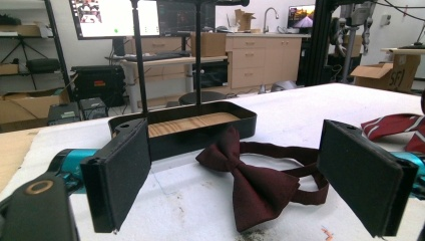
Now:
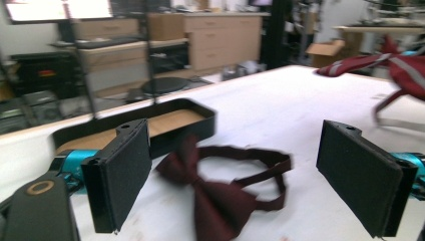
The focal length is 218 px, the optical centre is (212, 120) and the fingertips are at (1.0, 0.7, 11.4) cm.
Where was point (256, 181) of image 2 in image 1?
[295, 175]
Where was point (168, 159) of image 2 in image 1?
[210, 148]
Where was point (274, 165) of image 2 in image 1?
[312, 163]
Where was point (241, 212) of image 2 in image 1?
[280, 195]
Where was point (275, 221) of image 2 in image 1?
[314, 214]
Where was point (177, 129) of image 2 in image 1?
[218, 124]
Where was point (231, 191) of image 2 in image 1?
[272, 174]
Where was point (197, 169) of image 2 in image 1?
[238, 157]
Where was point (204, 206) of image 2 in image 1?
[244, 188]
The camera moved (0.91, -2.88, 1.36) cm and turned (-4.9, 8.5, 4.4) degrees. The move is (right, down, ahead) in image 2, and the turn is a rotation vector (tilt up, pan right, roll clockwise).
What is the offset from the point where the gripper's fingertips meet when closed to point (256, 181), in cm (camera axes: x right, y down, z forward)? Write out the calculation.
Match in image 1: (295, 175)
Lens distortion: small
Without the rotation = (295, 175) rotated by (4.9, -8.5, -4.4) degrees = (262, 149)
Shift in y = 149 - 181 = -32 px
Pixels from centre = 149 - 120 = 29 px
Depth = (focal length * move down - pixels from centre * move ahead) / shift = (218 * (-2.88) - 29 * 1.36) / (-32) = (-627.84 - 39.44) / (-32) = -667.28 / (-32) = 20.9 cm
Right of the camera = (x - centre x) * depth / focal length = (256 - 212) * 20.9 / 218 = 4.2 cm
Down from the camera = (y - centre y) * depth / focal length = (181 - 120) * 20.9 / 218 = 5.8 cm
Offset = (right, down, depth) - fingertips = (4.2, 5.8, 20.9) - (1.0, 0.7, 11.4) = (3.2, 5.1, 9.5) cm
Would the fingertips close on that exact spot? no
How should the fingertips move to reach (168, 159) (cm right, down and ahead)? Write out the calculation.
Match in image 1: (210, 148)
Lens distortion: small
Without the rotation = (210, 148) rotated by (4.9, -8.5, -4.4) degrees = (179, 131)
Shift in y = 131 - 159 = -28 px
Pixels from centre = 131 - 120 = 11 px
Depth = (focal length * move down - pixels from centre * move ahead) / shift = (218 * (-2.88) - 11 * 1.36) / (-28) = (-627.84 - 14.96) / (-28) = -642.8 / (-28) = 23.0 cm
Right of the camera = (x - centre x) * depth / focal length = (168 - 212) * 23.0 / 218 = -4.6 cm
Down from the camera = (y - centre y) * depth / focal length = (159 - 120) * 23.0 / 218 = 4.1 cm
Offset = (right, down, depth) - fingertips = (-4.6, 4.1, 23.0) - (1.0, 0.7, 11.4) = (-5.6, 3.4, 11.6) cm
Would the fingertips close on that exact spot? no
